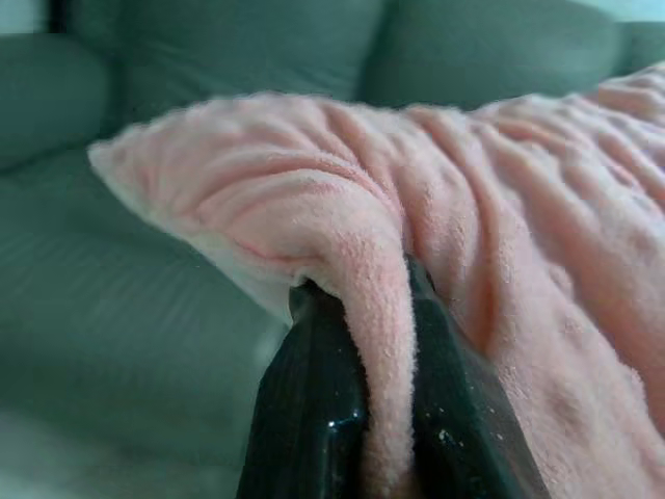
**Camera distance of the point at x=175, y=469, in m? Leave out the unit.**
0.884

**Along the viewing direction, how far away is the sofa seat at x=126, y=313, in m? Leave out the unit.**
0.572

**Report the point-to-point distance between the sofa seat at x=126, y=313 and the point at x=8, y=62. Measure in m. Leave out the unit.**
0.617

